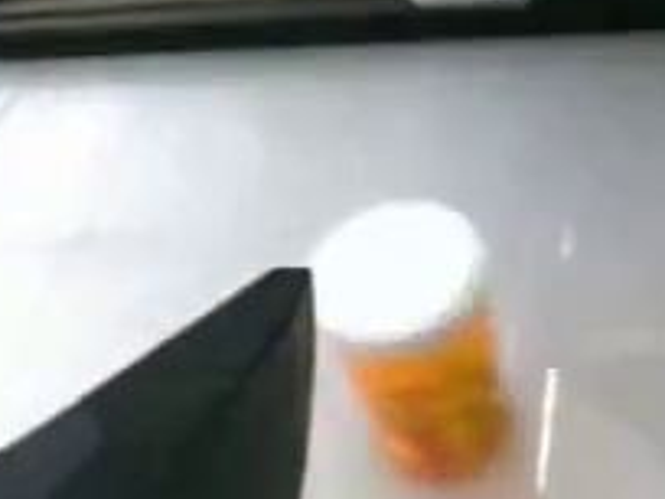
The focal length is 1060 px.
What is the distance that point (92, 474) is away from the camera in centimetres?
6.8

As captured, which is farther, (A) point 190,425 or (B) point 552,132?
(B) point 552,132

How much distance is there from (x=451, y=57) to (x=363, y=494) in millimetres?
188

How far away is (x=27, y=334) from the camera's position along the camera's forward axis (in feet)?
1.209

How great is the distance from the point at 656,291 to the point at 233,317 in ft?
0.783

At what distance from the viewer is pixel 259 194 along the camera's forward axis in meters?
0.386

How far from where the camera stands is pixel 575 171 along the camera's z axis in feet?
1.152

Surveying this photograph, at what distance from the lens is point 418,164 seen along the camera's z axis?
1.229 feet

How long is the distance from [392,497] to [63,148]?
218mm

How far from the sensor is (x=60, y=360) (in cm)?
35.6

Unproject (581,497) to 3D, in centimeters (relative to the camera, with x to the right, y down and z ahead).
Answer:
(6.4, 6.3, 27.4)

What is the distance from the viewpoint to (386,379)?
0.258 metres

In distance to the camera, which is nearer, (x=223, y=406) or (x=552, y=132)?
(x=223, y=406)

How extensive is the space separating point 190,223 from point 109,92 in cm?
9.9

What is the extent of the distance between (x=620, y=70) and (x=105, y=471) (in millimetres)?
342

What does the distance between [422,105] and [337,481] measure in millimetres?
155

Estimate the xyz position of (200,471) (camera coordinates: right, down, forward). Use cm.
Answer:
(-0.8, 1.4, 7.3)

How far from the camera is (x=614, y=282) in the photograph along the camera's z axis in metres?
0.316

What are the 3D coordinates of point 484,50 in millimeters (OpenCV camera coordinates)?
(60, -79, 409)

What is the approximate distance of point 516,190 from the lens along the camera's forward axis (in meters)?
0.353
